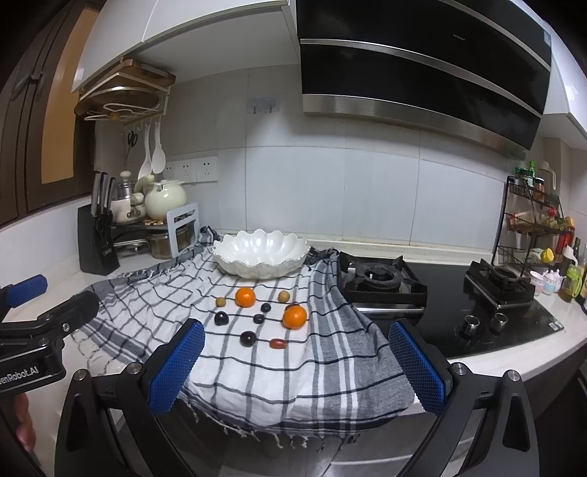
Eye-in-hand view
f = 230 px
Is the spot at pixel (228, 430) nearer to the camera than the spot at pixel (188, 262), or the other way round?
That's the spot at pixel (228, 430).

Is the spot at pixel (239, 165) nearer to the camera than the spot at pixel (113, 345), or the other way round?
That's the spot at pixel (113, 345).

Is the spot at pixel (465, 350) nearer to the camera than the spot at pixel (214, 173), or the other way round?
That's the spot at pixel (465, 350).

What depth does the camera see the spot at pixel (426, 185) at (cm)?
That's 67.0cm.

